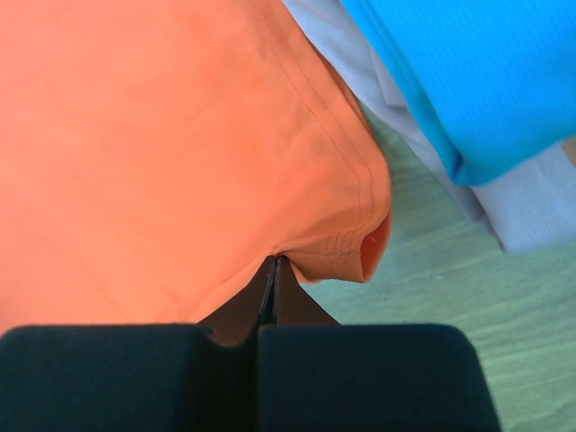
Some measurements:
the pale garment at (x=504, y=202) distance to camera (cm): 12
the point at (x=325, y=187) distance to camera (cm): 18
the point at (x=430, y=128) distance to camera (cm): 10
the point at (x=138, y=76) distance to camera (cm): 19
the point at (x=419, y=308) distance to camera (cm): 19
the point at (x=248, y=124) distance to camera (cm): 18
